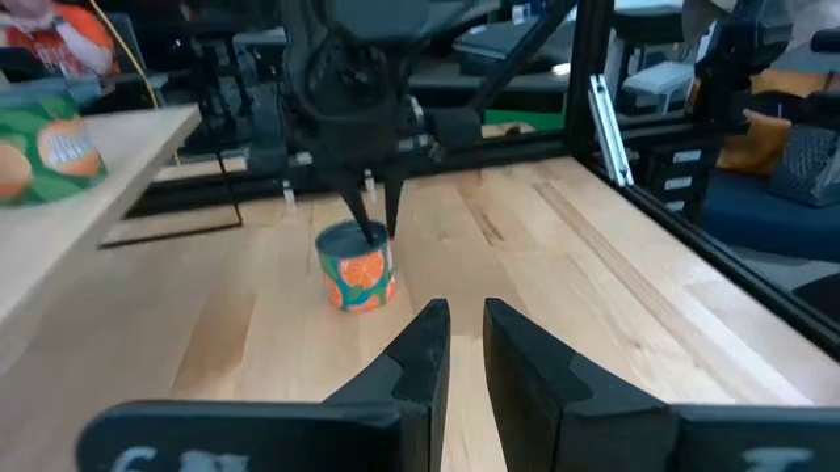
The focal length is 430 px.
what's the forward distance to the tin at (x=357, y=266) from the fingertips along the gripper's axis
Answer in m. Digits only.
0.220
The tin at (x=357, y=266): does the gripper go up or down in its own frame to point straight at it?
down
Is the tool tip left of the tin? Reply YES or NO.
NO
